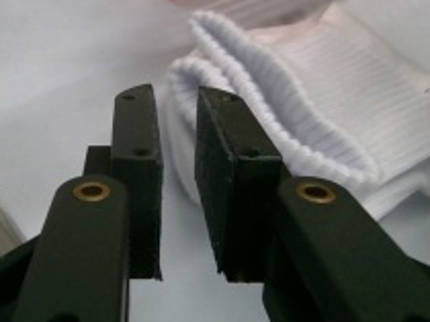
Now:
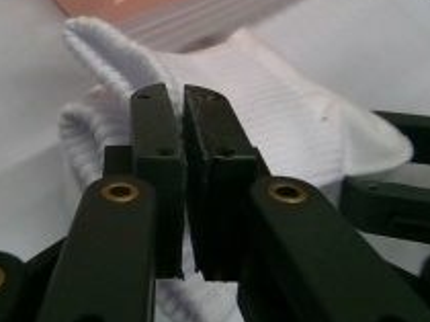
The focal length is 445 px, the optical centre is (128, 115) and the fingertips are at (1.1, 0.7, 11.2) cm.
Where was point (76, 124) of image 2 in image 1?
[187, 79]
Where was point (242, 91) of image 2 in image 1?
[343, 68]
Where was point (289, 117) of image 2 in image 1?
[391, 94]
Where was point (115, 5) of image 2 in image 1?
out of view
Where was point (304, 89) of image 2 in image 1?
[401, 66]
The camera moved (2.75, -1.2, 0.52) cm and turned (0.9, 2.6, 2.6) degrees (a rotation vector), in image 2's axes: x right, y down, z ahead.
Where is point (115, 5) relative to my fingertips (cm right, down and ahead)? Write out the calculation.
In image 1: out of view, so can't triangulate
Depth by eye ≈ 18.7 cm
Right of the camera = (x - centre x) · depth / focal length = (115 - 128) · 18.7 / 445 = -0.5 cm
Down from the camera = (y - centre y) · depth / focal length = (5 - 115) · 18.7 / 445 = -4.6 cm
From the fingertips = (right, down, depth) - fingertips = (-0.5, -4.6, 18.7) - (1.1, 0.7, 11.2) = (-1.6, -5.3, 7.5) cm
Is that point where the fingertips would close? no
